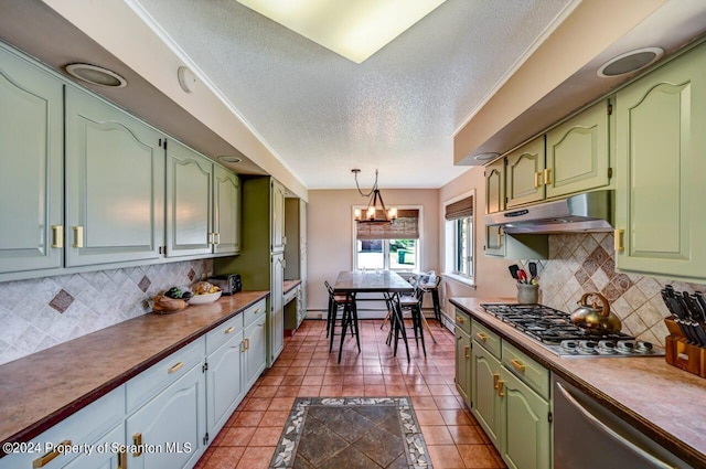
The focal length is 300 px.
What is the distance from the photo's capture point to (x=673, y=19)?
93 centimetres

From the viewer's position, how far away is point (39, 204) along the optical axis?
1.18 meters

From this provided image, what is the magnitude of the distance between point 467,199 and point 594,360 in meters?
3.10

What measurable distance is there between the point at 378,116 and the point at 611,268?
184cm

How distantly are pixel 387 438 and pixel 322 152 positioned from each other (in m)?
2.72

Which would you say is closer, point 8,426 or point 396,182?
point 8,426

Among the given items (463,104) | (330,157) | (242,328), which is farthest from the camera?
(330,157)

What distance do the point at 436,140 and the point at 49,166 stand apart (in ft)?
9.09

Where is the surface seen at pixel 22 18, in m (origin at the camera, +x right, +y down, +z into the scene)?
(-1.06, -0.69, 0.96)

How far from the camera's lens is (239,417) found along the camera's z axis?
2.44m

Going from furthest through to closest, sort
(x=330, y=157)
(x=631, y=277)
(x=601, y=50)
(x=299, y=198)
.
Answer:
(x=299, y=198) > (x=330, y=157) > (x=631, y=277) > (x=601, y=50)

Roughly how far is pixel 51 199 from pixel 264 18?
3.82 feet

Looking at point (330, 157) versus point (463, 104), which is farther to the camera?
point (330, 157)

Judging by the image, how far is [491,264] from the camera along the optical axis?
352 cm

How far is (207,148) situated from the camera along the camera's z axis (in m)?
2.30

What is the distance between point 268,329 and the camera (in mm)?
3256

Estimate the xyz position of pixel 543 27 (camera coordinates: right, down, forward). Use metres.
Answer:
(0.87, -0.94, 1.37)

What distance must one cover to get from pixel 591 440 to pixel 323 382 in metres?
2.36

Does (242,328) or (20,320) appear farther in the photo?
(242,328)

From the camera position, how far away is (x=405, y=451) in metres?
2.04

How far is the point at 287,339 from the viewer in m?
4.37

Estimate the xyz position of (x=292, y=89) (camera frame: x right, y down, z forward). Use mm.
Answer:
(-389, -934, 1948)

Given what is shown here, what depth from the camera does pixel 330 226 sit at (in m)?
5.61
